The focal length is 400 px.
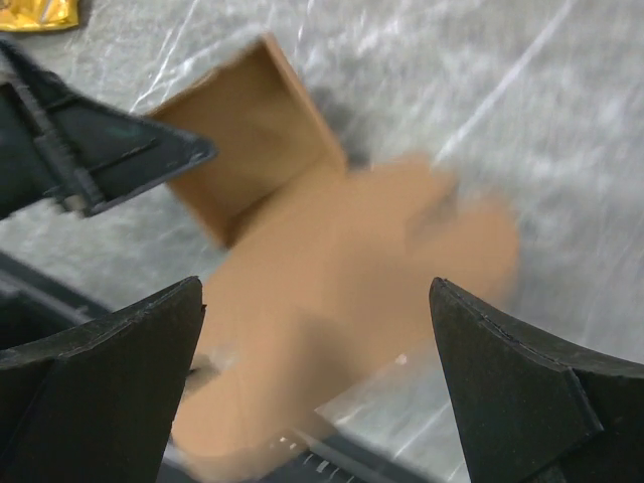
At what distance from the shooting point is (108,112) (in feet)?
0.752

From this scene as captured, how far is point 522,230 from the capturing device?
285mm

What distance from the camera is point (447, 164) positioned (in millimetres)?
304

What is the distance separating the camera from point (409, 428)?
0.307 m

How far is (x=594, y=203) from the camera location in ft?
0.886

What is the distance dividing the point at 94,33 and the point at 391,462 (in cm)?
52.5

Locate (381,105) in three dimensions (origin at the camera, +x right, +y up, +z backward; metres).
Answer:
(0.043, 0.110, -0.323)

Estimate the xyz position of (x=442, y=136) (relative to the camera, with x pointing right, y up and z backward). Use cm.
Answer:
(8.7, 8.0, -30.6)

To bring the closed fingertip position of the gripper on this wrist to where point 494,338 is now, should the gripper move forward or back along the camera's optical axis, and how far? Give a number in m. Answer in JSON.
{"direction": "back", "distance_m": 0.057}

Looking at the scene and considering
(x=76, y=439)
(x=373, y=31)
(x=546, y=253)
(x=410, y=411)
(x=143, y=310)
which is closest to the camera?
(x=76, y=439)

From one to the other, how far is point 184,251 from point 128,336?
303 millimetres

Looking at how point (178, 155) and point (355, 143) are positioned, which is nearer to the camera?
point (178, 155)

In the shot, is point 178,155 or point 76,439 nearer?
point 76,439

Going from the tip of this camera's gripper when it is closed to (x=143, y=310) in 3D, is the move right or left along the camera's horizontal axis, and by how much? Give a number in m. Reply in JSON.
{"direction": "left", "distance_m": 0.046}

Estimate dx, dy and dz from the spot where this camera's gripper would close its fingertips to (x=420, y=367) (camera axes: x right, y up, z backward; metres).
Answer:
(0.075, -0.081, -0.156)

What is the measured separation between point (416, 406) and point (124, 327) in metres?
0.264

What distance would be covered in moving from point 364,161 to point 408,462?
24.1 cm

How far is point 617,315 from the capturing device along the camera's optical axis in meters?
0.263

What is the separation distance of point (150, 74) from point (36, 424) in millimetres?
418

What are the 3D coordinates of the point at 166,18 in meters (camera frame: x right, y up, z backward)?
(-0.167, 0.226, -0.402)

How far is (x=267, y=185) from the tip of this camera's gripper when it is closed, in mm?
209

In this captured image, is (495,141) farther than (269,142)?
No

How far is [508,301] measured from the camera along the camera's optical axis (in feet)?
0.938

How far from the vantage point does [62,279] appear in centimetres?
43.9

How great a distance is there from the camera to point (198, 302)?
0.476ft

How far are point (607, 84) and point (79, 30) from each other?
0.520 metres

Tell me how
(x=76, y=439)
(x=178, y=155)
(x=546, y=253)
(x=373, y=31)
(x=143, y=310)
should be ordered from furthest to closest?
1. (x=373, y=31)
2. (x=546, y=253)
3. (x=178, y=155)
4. (x=143, y=310)
5. (x=76, y=439)
